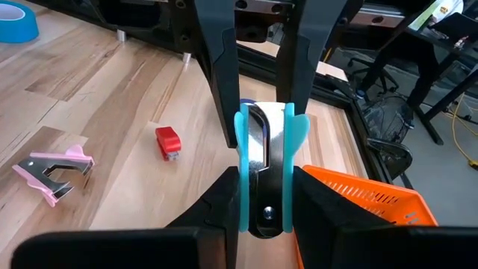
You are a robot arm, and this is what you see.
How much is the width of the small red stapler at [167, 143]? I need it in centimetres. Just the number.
2.2
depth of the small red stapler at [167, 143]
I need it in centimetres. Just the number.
25.3
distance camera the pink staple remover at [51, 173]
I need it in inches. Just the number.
8.1
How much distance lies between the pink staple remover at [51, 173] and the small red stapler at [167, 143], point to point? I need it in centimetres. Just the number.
10.1
